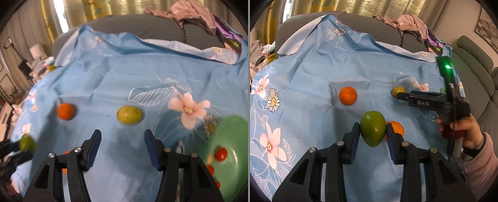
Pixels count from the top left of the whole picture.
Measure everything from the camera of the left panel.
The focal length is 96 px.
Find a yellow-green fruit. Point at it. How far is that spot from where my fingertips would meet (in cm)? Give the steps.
Where the fingertips would meet: pixel (124, 133), depth ≈ 12.9 cm
Yellow-green fruit: pixel (129, 114), depth ≈ 16.3 cm
Ahead = object depth - fingertip depth = 16.3 - 12.9 = 3.4 cm
Right of the fingertips ≈ 1.0 cm
Down from the fingertips ≈ -2.3 cm
Total distance = √(ahead² + right² + down²) = √(3.4² + 1.0² + (-2.3)²) = 4.2 cm
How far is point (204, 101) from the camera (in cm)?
15.2
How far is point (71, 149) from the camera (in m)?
0.16
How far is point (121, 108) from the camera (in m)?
0.17
